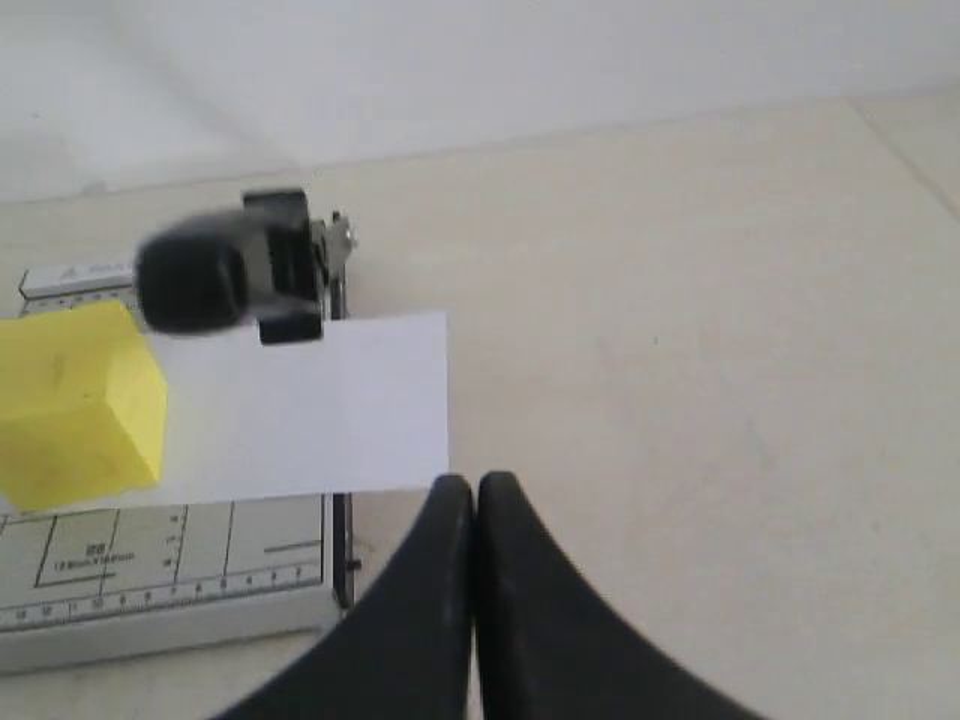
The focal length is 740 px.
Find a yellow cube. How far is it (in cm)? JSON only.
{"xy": [81, 378], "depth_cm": 30.4}
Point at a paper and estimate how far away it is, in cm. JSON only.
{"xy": [341, 413], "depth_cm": 36.0}
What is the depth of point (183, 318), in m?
0.143
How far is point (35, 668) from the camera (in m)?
0.317
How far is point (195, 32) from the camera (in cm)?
49.5
